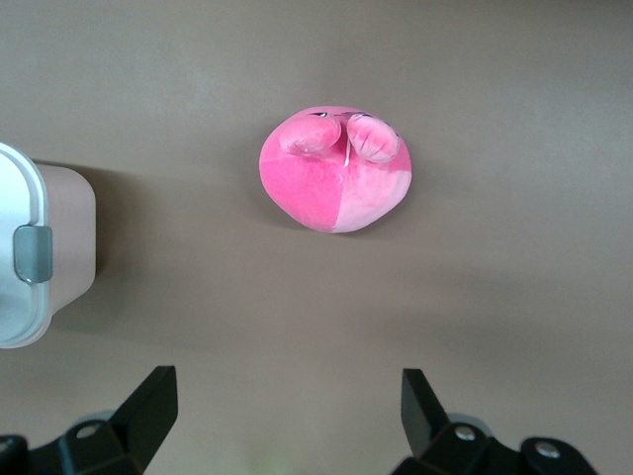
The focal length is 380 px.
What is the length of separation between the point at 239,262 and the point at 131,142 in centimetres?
23.5

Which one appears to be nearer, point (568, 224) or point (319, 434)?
point (568, 224)

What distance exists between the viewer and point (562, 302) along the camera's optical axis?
1.844 ft

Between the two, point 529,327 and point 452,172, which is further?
point 529,327

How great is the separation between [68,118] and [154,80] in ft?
0.464

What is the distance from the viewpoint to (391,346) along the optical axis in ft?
1.934

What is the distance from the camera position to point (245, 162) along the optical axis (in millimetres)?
549

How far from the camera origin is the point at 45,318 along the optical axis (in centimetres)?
44.4

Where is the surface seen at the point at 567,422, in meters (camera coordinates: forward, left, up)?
(0.597, -0.391, -0.288)

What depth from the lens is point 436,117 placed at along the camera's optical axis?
0.523 meters

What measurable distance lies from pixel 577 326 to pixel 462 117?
356 millimetres

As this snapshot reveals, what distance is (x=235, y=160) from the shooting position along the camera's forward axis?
0.549m

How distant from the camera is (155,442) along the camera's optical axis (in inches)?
5.14

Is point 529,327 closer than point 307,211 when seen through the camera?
No

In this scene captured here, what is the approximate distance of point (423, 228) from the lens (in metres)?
0.553

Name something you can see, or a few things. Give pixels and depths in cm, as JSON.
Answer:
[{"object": "toy", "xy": [334, 179], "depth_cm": 40.1}, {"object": "pale pink tub wall", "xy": [69, 232], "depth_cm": 48.9}]

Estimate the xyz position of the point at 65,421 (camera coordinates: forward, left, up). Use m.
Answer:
(0.648, 0.433, -0.311)

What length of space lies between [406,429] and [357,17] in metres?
0.512
